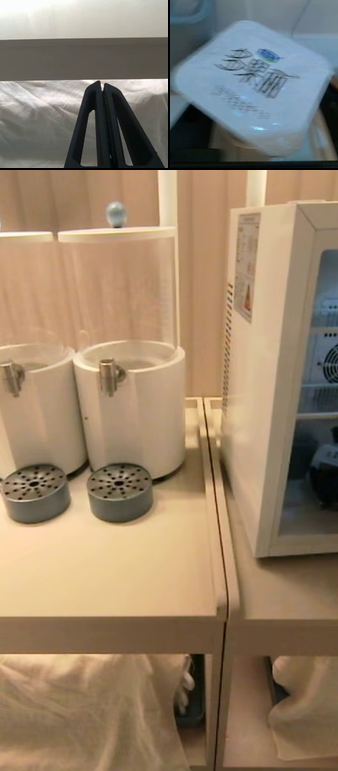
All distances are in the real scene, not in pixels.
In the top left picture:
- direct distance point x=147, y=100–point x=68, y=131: 25.9 centimeters
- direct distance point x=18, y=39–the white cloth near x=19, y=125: 41.1 centimeters
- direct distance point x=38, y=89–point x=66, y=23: 35.8 centimeters
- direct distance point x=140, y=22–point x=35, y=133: 49.4 centimeters
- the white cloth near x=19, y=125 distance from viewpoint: 78.7 centimeters
